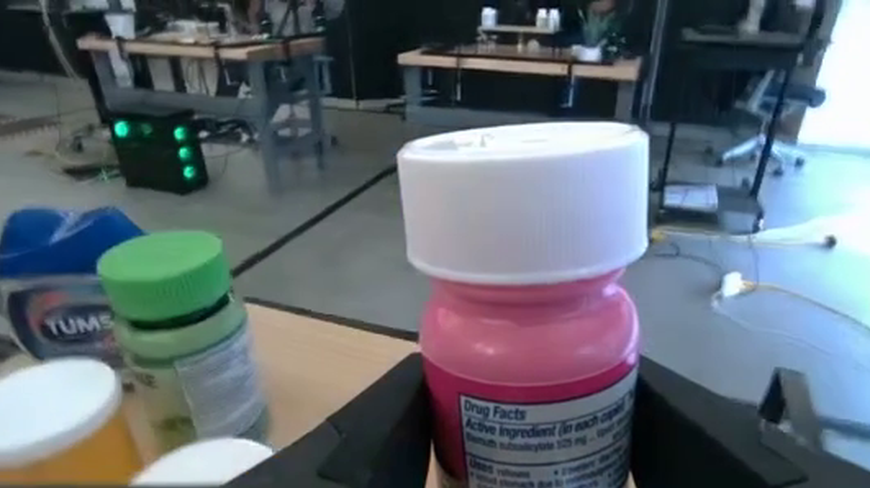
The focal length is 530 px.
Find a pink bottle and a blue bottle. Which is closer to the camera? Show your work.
Pink bottle: pixel (525, 195), depth ~ 6.8 cm
Blue bottle: pixel (54, 239), depth ~ 23.5 cm
Depths: 6.8 < 23.5
Closer: pink bottle
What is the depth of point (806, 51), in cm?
246.3
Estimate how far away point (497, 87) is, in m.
2.83
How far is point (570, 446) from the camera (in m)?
0.08
